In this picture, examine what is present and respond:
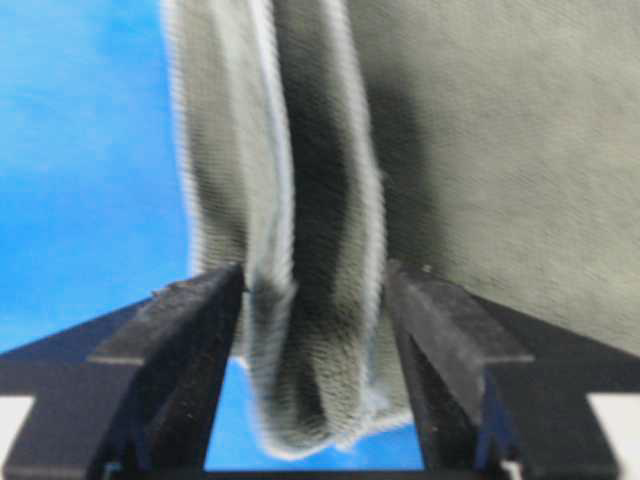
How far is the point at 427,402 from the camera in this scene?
0.133 m

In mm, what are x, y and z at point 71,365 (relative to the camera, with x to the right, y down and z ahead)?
(-35, 17, 93)

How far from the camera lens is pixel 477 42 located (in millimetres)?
208

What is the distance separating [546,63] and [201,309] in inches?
5.71

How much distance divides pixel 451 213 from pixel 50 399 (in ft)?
0.481

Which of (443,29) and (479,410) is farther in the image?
(443,29)

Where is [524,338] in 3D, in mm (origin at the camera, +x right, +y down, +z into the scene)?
(34, 14, 105)

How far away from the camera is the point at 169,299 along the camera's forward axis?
0.127 meters

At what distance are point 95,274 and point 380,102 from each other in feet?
0.352

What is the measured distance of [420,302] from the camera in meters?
0.132

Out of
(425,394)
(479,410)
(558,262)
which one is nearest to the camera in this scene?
(479,410)

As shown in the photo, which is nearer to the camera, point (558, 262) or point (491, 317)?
point (491, 317)

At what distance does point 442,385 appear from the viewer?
12.7 centimetres

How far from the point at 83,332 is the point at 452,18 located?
156mm

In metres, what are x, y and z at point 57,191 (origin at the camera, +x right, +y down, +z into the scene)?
(-0.084, -0.019, 0.211)

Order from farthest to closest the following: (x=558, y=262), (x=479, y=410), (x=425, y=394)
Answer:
(x=558, y=262), (x=425, y=394), (x=479, y=410)

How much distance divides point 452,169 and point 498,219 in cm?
2.1

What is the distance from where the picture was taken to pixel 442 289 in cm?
13.3

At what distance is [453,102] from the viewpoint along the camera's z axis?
0.208 m

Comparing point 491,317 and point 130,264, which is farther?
point 130,264

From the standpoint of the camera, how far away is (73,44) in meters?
0.206

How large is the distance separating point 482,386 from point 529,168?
0.126 m

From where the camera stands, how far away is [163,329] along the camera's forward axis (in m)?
0.110
